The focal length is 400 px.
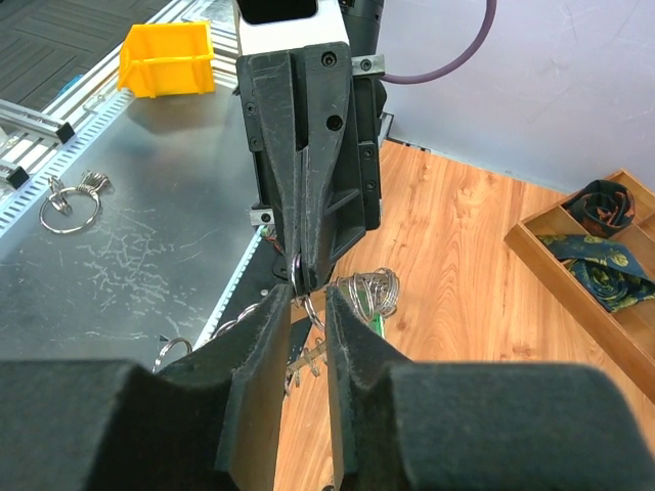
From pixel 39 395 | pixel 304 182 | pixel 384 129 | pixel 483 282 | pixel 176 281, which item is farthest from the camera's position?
pixel 384 129

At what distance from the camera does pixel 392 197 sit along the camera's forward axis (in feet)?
2.20

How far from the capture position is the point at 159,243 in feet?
1.92

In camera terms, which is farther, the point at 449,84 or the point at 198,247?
the point at 449,84

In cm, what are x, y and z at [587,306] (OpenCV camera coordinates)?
(36.5, 8.8, 54.6)

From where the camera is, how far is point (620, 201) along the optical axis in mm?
602

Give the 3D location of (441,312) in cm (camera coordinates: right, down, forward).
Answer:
(16.6, 9.9, 56.4)

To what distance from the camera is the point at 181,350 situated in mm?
505

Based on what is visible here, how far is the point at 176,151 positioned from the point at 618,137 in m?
0.75

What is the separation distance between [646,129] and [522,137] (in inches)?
7.07

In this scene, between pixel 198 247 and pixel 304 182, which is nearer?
pixel 304 182

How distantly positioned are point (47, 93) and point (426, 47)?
202.4cm

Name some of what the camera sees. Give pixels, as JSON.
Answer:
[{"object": "yellow bin", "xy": [169, 56]}, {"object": "green tag", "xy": [376, 325]}]

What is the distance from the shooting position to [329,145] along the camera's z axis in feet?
0.60

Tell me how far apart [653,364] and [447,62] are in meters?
0.52

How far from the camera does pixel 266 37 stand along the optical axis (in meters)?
0.21

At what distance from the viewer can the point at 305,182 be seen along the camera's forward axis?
17.6cm

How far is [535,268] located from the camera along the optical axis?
1.980 ft
